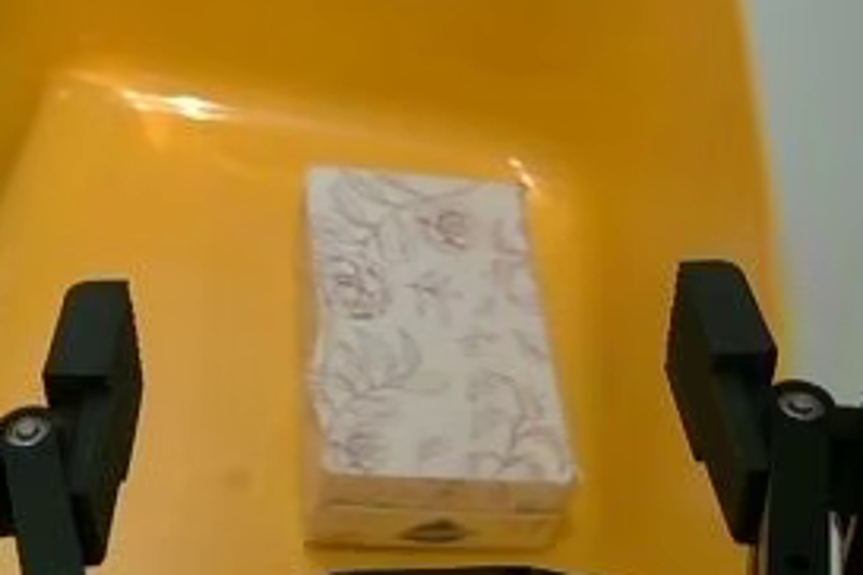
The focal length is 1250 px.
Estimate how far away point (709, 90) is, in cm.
30.5
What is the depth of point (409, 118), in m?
0.419
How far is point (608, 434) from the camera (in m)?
0.340
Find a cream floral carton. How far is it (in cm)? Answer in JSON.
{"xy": [434, 450], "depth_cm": 30.7}
